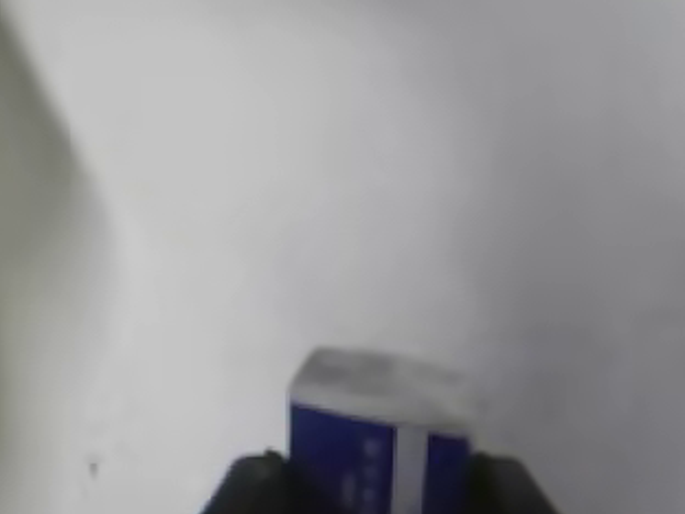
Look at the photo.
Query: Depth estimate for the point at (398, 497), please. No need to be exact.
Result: The distance between the lens and the point at (398, 497) is 12cm.
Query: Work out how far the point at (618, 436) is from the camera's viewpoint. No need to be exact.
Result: In this image, the depth of the point at (618, 436) is roughly 24cm.
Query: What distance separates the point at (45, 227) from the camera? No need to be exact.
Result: The point at (45, 227) is at a depth of 24cm.
